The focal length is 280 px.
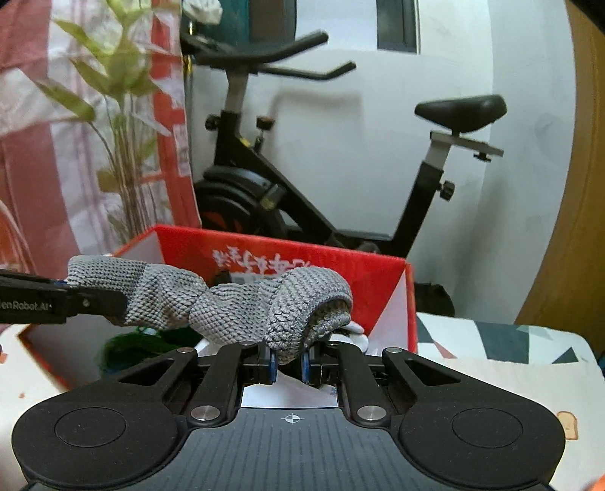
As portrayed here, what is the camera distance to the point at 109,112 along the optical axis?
451mm

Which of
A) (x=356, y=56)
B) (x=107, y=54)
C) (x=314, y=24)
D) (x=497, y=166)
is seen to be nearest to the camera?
(x=107, y=54)

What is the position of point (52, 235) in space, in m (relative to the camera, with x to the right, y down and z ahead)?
(-0.461, -0.057, 0.405)

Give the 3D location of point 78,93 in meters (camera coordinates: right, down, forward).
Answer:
(-0.414, -0.339, 0.360)

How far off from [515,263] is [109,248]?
0.969m

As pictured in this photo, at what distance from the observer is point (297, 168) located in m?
1.056

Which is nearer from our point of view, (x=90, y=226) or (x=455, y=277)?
(x=90, y=226)

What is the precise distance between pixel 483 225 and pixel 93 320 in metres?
1.049

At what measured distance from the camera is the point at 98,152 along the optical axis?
1.518 ft

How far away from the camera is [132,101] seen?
1.632 ft

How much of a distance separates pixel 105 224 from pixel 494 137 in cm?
115.8

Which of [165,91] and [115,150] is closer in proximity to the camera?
[115,150]

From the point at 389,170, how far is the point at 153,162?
0.774m

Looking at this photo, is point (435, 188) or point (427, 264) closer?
point (435, 188)

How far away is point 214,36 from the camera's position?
956 mm

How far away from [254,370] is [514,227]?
0.768 meters

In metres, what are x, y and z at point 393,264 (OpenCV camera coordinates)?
(0.100, -0.001, 0.260)

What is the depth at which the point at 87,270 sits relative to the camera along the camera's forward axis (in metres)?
0.166

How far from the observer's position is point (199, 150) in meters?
1.035

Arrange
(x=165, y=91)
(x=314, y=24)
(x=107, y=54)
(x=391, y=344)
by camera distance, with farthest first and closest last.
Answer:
(x=314, y=24), (x=165, y=91), (x=107, y=54), (x=391, y=344)

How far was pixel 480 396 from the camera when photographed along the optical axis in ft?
0.177

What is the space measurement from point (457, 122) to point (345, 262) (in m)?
0.529

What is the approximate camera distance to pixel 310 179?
3.472 feet
